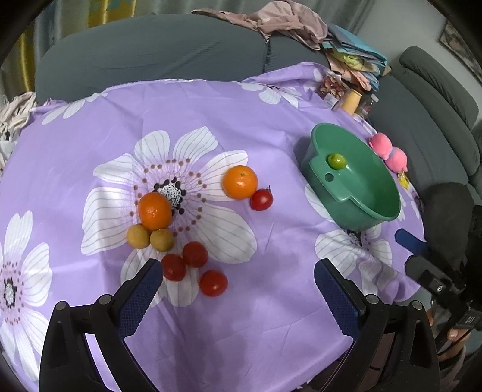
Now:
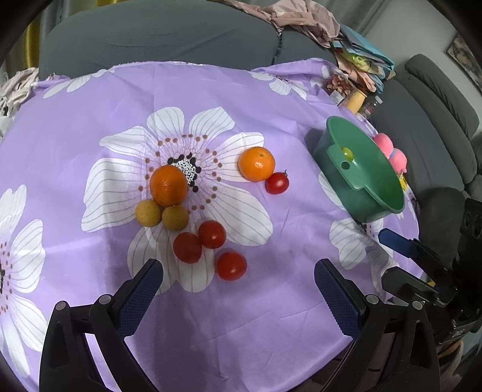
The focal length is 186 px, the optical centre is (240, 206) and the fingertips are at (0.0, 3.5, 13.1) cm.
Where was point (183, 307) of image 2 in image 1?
[170, 321]
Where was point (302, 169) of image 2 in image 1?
[287, 182]
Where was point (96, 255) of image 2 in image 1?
[94, 274]
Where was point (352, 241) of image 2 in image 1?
[340, 253]
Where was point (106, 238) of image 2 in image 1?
[102, 261]
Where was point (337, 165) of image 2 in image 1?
[320, 178]
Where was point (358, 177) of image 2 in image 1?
[344, 187]
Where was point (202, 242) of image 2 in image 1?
[186, 262]
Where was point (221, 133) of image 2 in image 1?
[204, 154]
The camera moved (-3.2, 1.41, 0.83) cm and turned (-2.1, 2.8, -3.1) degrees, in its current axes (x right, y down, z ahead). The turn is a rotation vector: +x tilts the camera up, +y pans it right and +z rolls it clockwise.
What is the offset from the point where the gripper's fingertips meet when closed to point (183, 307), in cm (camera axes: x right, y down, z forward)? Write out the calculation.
Match in image 1: (170, 321)
Lens distortion: too large to triangulate
Estimated depth: about 14.4 cm
Right of the camera: about -5.1 cm
Down from the camera: about 9.1 cm
Offset = (right, down, depth) - fingertips = (-5.1, 9.1, 14.4) - (0.0, 3.5, 13.1) = (-5.1, 5.6, 1.3) cm
Would the fingertips close on that exact spot? no
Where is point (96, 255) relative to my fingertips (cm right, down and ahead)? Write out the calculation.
Match in image 1: (94, 274)
Lens distortion: too large to triangulate
Estimated depth: about 12.0 cm
Right of the camera: about -12.3 cm
Down from the camera: about 4.2 cm
Offset = (right, down, depth) - fingertips = (-12.3, 4.2, 12.0) - (0.0, 3.5, 13.1) = (-12.3, 0.7, -1.1) cm
Would the fingertips close on that exact spot? no
